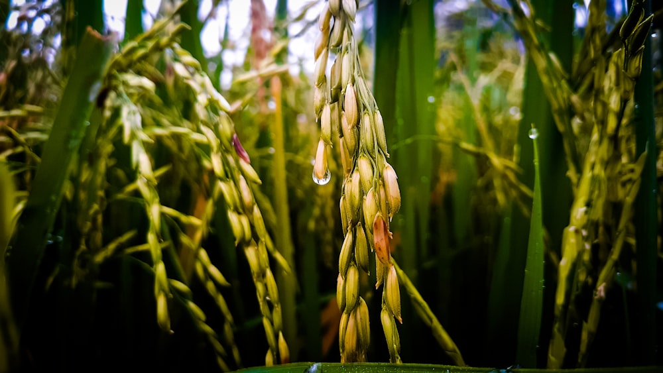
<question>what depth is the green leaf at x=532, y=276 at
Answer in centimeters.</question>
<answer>It's roughly 8.3 centimeters from the lens.</answer>
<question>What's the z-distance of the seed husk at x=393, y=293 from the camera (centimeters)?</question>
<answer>It's 6.5 centimeters away.</answer>
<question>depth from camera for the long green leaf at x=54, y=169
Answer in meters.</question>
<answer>Depth: 0.082 meters.</answer>
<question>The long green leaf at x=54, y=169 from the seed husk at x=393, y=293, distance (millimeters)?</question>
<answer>65 millimeters</answer>
